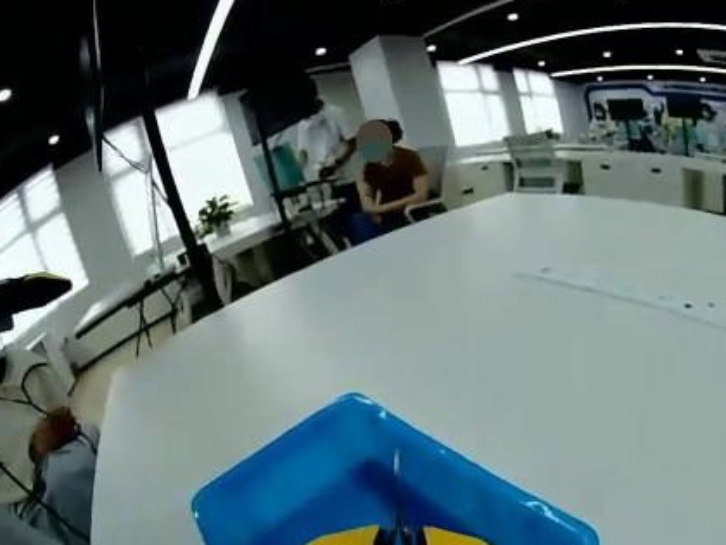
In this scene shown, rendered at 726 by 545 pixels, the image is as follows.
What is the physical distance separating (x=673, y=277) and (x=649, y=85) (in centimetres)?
661.2

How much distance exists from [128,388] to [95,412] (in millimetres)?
2597

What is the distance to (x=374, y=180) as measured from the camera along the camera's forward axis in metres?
2.019

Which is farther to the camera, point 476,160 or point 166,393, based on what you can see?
point 476,160

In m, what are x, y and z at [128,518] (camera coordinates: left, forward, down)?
(0.208, 0.209, 0.189)

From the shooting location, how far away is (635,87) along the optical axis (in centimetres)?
441.0

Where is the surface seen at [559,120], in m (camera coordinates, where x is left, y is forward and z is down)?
(-3.509, 5.766, -3.068)

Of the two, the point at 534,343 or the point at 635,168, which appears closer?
the point at 534,343

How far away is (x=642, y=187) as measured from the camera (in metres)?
1.769

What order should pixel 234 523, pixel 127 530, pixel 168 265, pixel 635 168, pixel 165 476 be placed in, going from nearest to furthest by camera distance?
1. pixel 234 523
2. pixel 127 530
3. pixel 165 476
4. pixel 168 265
5. pixel 635 168

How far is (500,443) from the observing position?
0.203 meters

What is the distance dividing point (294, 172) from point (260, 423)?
1.685m

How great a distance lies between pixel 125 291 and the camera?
0.715m

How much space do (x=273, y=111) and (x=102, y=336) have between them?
132.27 inches

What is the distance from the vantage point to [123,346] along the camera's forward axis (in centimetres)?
352.7

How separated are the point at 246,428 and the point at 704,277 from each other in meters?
0.556

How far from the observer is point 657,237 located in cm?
46.9

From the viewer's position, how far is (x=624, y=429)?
17.4cm

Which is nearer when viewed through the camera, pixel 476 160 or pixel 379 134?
pixel 379 134

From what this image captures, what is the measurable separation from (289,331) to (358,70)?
12.697 ft

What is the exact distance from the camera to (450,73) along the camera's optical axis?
4644 millimetres

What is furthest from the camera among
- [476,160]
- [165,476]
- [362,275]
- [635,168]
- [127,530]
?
[476,160]

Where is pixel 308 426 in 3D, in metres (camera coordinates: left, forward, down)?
(0.033, 0.197, 0.088)
